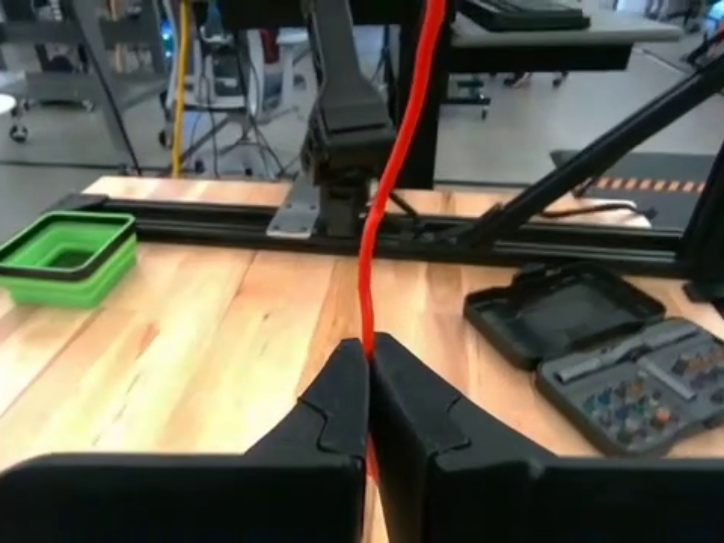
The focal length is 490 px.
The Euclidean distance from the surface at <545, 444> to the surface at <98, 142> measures 330.4 cm.
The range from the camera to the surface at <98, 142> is 295.9 cm.
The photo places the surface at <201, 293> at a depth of 48.3 cm.
